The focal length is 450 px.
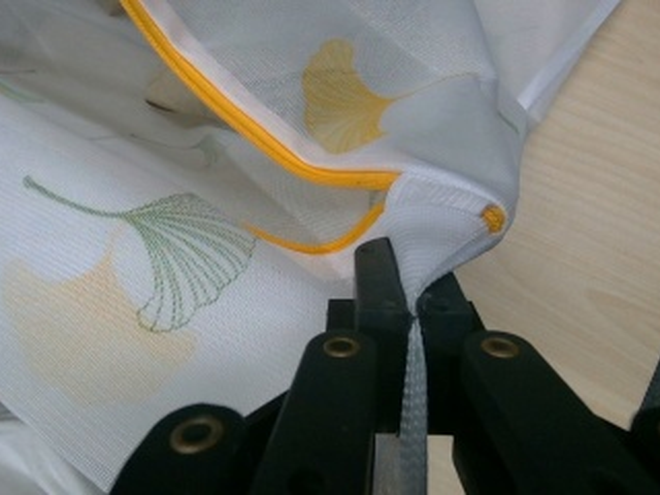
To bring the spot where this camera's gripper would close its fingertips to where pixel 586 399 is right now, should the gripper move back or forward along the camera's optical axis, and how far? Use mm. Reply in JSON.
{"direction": "forward", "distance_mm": 168}

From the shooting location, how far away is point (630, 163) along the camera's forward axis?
0.299 m

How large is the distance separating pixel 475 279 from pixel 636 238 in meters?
0.113

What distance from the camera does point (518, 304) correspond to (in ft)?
0.963

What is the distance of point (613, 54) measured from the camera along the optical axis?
0.312 metres

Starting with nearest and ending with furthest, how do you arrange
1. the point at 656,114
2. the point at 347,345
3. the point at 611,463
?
the point at 611,463, the point at 347,345, the point at 656,114

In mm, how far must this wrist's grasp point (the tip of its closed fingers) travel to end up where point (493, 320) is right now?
210

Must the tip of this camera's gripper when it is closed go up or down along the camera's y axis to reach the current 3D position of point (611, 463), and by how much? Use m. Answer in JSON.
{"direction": "down", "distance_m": 0.017}

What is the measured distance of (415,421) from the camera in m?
0.076

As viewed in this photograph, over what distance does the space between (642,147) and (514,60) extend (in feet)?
0.356

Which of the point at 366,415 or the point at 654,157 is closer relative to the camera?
the point at 366,415

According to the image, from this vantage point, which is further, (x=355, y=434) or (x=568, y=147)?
(x=568, y=147)

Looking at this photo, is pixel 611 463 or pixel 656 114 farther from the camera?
pixel 656 114

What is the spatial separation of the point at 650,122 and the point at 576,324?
0.507 feet

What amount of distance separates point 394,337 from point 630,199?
0.296 meters

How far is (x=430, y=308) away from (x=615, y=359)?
0.269 m

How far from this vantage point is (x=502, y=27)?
31.5 cm

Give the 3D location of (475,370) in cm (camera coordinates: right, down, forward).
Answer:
(2.1, 1.8, 6.4)

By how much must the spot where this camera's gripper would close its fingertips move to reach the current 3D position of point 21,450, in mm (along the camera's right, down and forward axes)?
(-256, 153, 252)

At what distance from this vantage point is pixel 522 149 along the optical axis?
306 mm

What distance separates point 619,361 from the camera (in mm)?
280

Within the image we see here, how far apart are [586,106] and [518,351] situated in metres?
0.308

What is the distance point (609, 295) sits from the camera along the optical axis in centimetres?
28.7

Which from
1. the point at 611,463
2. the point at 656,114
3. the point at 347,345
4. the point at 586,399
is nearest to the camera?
the point at 611,463

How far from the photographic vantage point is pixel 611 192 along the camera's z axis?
0.975ft

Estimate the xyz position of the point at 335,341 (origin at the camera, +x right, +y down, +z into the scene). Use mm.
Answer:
(1, 15, 73)

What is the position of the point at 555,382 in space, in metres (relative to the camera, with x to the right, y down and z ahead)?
(0.031, 0.019, 0.060)
